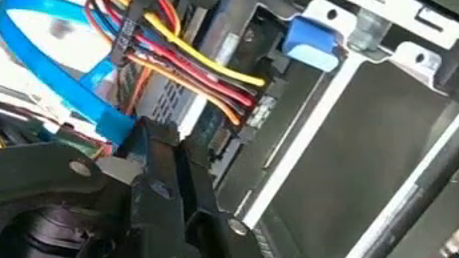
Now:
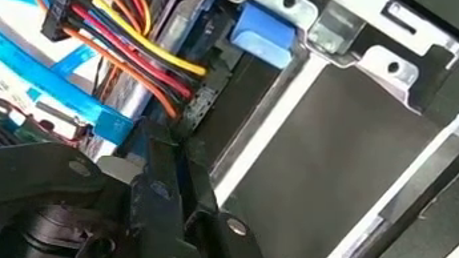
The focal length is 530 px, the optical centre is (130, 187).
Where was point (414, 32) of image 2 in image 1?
[441, 30]
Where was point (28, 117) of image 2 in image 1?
[63, 126]
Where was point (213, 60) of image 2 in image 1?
[270, 71]
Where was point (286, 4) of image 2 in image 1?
[330, 17]
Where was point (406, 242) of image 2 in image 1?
[441, 204]
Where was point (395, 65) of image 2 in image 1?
[422, 56]
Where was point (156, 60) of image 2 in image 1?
[217, 76]
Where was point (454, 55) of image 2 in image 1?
out of view
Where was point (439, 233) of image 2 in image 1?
out of view
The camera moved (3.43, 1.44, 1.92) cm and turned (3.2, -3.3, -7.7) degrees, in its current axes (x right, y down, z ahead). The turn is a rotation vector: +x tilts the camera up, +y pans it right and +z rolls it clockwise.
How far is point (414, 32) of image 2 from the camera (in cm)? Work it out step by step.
Same point in image 1: (441, 30)
Lens distortion: small
Without the rotation = (441, 30) rotated by (-3.2, 3.3, 7.7) degrees = (496, 102)
Parallax in x = 496 - 414 = 82 px
Pixels from centre = 496 - 130 = 366 px
Depth = (focal length * move right - pixels from centre * move ahead) / parallax = (530 * 3.43 - 366 * 1.92) / 82 = (1817.9 - 702.72) / 82 = 1115.18 / 82 = 13.6 cm
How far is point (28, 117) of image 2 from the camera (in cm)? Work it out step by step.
Same point in image 1: (63, 126)
Lens distortion: small
Without the rotation = (63, 126) rotated by (-3.2, 3.3, 7.7) degrees = (101, 150)
Parallax in x = 101 - 28 = 73 px
Pixels from centre = 101 - 130 = -29 px
Depth = (focal length * move right - pixels from centre * move ahead) / parallax = (530 * 3.43 - (-29) * 1.92) / 73 = (1817.9 - (-55.68)) / 73 = 1873.58 / 73 = 25.7 cm
